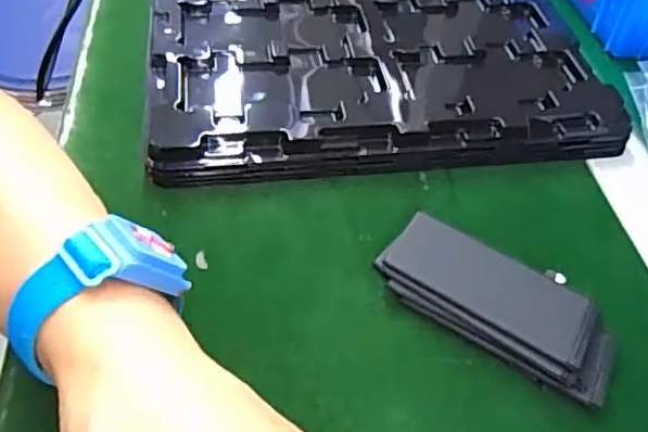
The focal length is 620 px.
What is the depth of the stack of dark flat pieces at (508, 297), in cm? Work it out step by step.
Edges: (390, 243), (612, 369)
Real span ≈ 11.7 cm
Apparent span = √((612 - 390)² + (369 - 243)²) = 255 px
Distance from the camera = focal length × real span / apparent span = 620 × 11.7 / 255 = 28.4 cm
